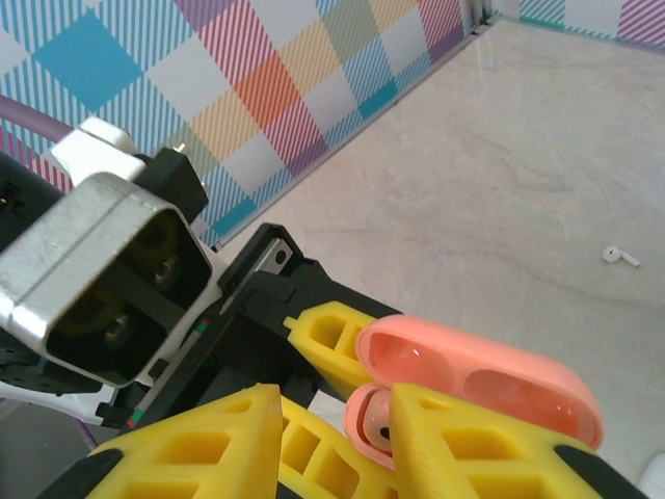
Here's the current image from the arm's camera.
Is the spot at x=45, y=227 nearer the camera than the spot at x=459, y=56, or is it the reverse?
A) the spot at x=45, y=227
B) the spot at x=459, y=56
Answer:
A)
need distance the spot at x=459, y=56 to the spot at x=255, y=477
A) 0.47 m
B) 0.77 m
Answer:
B)
Estimate depth: the spot at x=227, y=293.
A) 0.15 m
B) 0.09 m
C) 0.05 m
D) 0.27 m
Answer:
A)
In this picture, how far from the camera is the spot at x=33, y=441?
A) 0.30 m
B) 0.60 m
C) 1.17 m
Answer:
B)
Camera-to-spot at x=255, y=477 range?
A) 0.07 m
B) 0.04 m
Answer:
A)
whats closer to the camera the spot at x=105, y=298 or the spot at x=405, y=346
A) the spot at x=405, y=346
B) the spot at x=105, y=298
Answer:
B)
